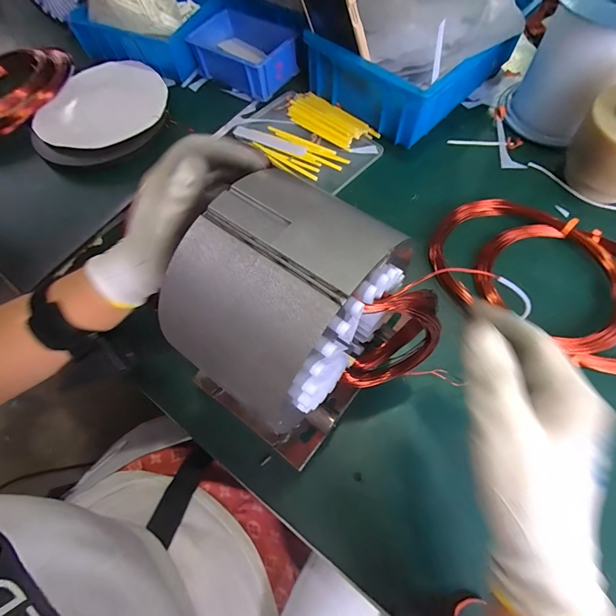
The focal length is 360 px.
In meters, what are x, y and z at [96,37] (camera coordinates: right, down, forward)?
(-0.322, -0.412, 0.544)

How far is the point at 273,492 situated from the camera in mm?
325

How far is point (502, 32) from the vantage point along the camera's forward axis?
410mm

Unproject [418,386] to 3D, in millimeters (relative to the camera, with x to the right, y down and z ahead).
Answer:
(110, 78, 356)

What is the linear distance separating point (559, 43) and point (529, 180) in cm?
15.6

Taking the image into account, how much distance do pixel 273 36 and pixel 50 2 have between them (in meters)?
0.40

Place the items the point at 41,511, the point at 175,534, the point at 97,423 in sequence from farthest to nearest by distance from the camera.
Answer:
the point at 97,423 → the point at 175,534 → the point at 41,511

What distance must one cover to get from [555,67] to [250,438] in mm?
556

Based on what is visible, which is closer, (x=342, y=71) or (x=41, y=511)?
(x=41, y=511)

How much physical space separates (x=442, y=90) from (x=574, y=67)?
15.7 cm

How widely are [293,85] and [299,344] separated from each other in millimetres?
524

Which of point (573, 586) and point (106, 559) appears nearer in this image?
point (573, 586)

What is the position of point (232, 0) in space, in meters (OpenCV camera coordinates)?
(-0.111, -0.453, 0.528)

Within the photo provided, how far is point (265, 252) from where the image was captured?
192 mm

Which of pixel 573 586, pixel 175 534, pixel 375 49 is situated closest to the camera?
pixel 573 586

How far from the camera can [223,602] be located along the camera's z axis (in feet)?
1.10

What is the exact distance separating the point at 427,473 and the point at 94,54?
753 millimetres

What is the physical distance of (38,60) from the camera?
567 millimetres

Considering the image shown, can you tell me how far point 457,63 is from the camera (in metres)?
0.42

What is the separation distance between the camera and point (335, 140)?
1.612 feet

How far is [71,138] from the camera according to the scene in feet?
1.62

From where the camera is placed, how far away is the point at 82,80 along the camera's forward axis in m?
0.56

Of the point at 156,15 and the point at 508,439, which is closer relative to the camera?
the point at 508,439
